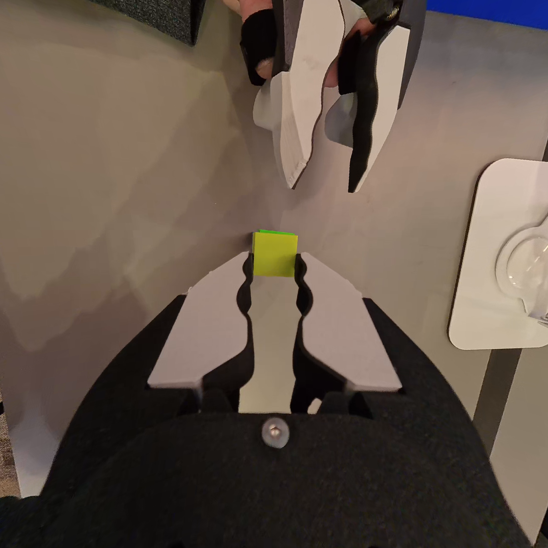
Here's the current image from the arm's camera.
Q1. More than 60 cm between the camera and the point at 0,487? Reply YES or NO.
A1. YES.

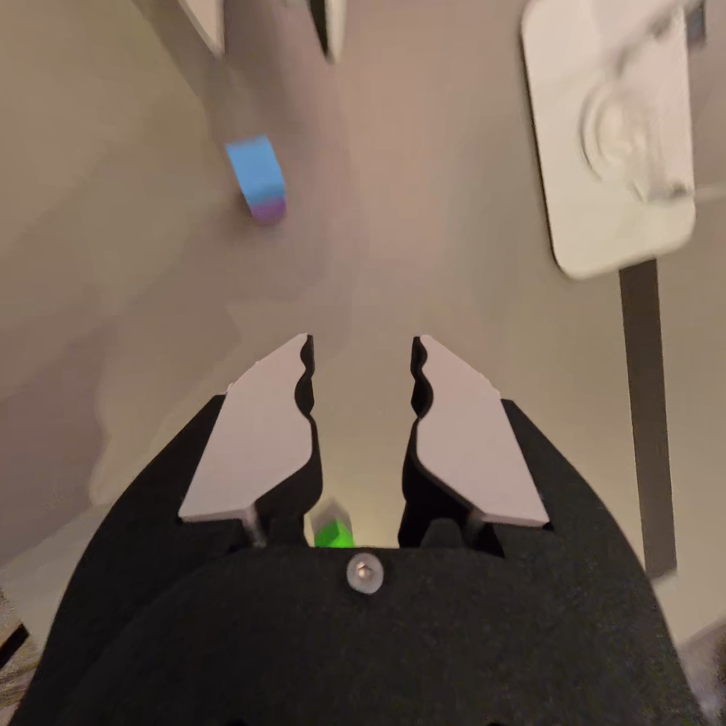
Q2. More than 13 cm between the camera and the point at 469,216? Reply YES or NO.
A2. YES.

